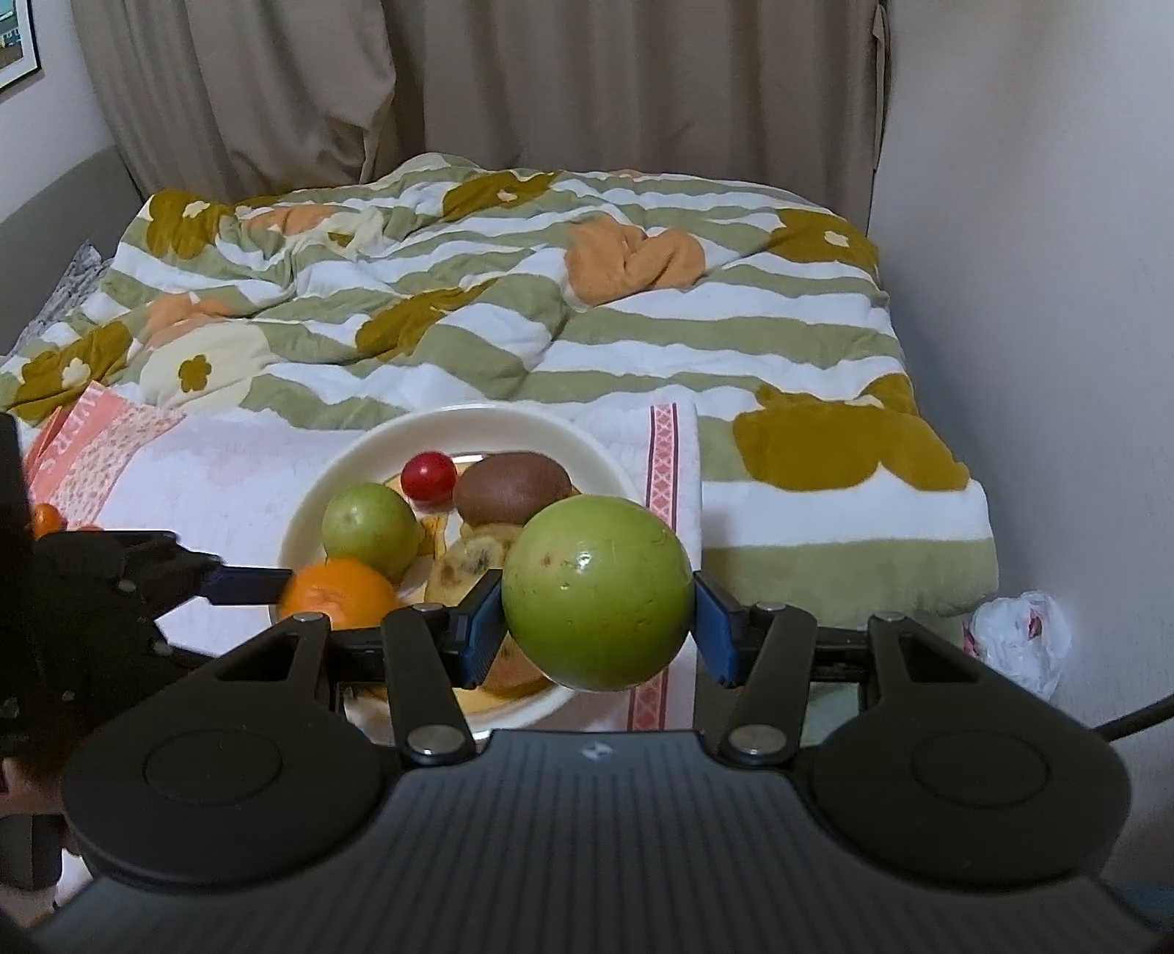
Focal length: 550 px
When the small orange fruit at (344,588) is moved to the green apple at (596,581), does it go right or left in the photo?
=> right
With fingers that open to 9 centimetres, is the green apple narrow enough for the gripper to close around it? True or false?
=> true
